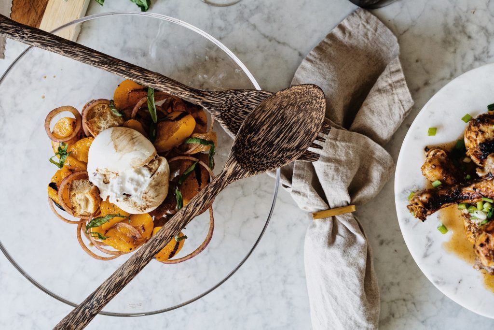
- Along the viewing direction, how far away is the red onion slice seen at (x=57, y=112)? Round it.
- 57 cm.
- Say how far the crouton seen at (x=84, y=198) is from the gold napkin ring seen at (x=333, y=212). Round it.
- 25 cm.
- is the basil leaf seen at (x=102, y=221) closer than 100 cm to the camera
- Yes.
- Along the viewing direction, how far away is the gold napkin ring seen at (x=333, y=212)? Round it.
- 59 cm.
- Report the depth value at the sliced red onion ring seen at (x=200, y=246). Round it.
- 58 cm.
